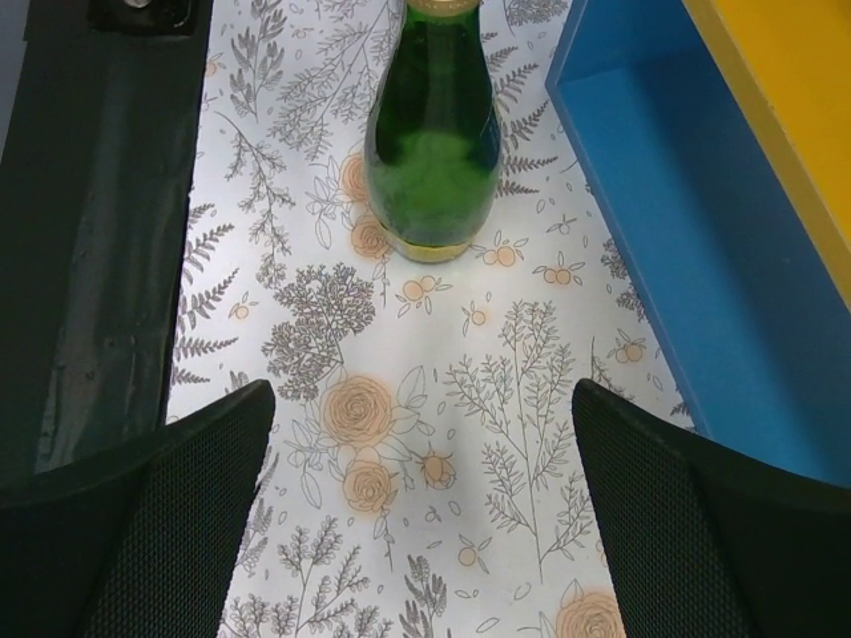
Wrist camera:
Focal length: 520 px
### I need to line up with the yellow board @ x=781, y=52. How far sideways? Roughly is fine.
13 cm to the right, approximately.

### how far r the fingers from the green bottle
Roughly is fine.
About 11 cm from the green bottle.

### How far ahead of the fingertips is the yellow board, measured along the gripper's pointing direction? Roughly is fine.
Close to 12 cm.

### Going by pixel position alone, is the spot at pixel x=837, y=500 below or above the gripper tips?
The spot at pixel x=837, y=500 appears below the gripper tips in the camera image.

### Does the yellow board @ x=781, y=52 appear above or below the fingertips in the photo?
The yellow board @ x=781, y=52 appears above the fingertips in the photo.

